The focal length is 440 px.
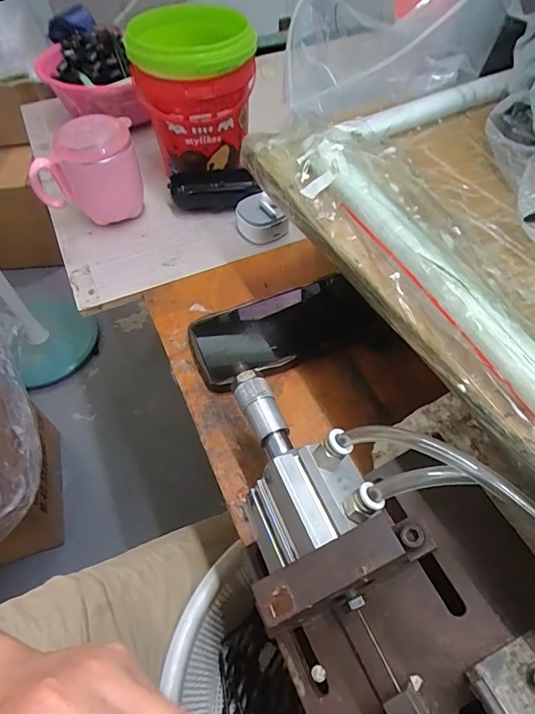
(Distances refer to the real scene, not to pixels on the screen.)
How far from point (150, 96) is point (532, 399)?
50.8 centimetres

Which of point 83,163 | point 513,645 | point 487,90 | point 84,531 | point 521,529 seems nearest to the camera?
point 513,645

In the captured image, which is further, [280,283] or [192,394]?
[280,283]

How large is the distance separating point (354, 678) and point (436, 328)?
190mm

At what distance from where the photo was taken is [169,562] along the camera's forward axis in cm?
47.5

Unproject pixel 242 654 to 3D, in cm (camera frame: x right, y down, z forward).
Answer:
(-2.8, 33.7, 49.6)

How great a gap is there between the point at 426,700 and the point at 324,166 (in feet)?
1.04

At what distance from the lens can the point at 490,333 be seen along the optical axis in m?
0.21

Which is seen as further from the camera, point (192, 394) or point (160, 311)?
point (160, 311)

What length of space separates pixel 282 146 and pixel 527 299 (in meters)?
0.21

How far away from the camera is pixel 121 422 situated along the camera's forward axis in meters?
1.18

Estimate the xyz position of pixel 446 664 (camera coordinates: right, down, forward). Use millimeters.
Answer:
(91, 156, 222)

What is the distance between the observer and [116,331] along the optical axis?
1352 millimetres

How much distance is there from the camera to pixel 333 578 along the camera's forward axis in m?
0.19

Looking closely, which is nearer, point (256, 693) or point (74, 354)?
point (256, 693)

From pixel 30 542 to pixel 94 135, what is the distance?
2.689ft

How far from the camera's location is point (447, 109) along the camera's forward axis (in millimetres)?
356

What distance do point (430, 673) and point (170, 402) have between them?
102.8 centimetres

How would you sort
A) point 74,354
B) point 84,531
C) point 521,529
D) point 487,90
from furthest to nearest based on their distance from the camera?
1. point 74,354
2. point 84,531
3. point 487,90
4. point 521,529

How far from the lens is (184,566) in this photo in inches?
18.71

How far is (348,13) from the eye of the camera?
0.52 meters

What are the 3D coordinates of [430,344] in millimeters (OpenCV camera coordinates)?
(84, -6, 226)

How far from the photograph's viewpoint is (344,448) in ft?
0.75
